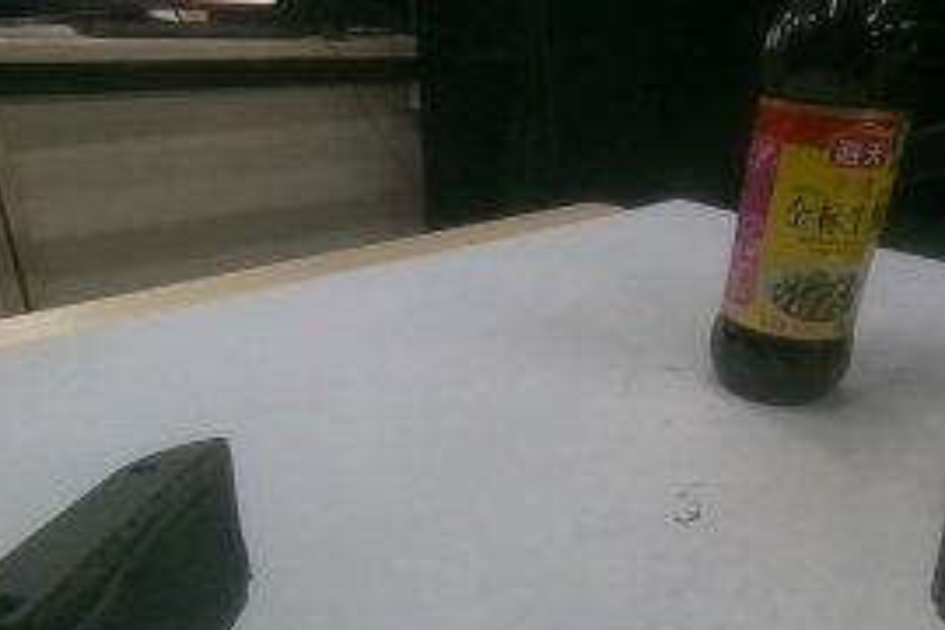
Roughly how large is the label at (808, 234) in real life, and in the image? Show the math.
Physical size ≈ 9.5 cm
Edge pixels: (788, 337), (833, 111)
Size in pixels = √((833 - 788)² + (337 - 111)²) = 230 px
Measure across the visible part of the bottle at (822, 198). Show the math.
Physical size ≈ 5.7 cm
Edge pixels: (745, 185), (883, 210)
Size in pixels = √((883 - 745)² + (210 - 185)²) = 140 px
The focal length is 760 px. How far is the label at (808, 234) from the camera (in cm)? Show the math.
Distance = focal length × physical size / size in pixels = 760 × 9.5 / 230 = 31.4 cm
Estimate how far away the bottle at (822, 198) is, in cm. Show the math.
Distance = focal length × physical size / size in pixels = 760 × 5.7 / 140 = 30.9 cm
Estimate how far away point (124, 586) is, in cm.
6.3
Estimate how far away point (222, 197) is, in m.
1.573
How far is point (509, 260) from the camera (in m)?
0.526
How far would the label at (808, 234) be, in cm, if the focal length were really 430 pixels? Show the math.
Distance = focal length × physical size / size in pixels = 430 × 9.5 / 230 = 17.8 cm
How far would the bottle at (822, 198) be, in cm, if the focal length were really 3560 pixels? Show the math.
Distance = focal length × physical size / size in pixels = 3560 × 5.7 / 140 = 144.9 cm
